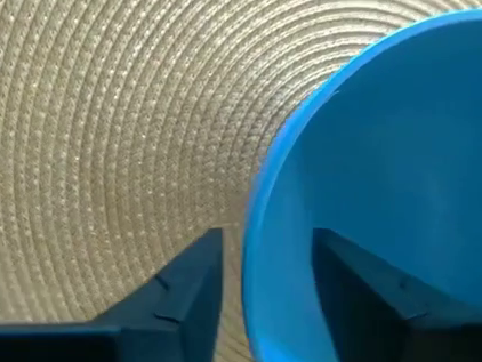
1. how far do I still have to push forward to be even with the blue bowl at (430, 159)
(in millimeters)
65 mm
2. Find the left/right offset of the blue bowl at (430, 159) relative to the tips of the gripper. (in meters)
right by 0.077 m
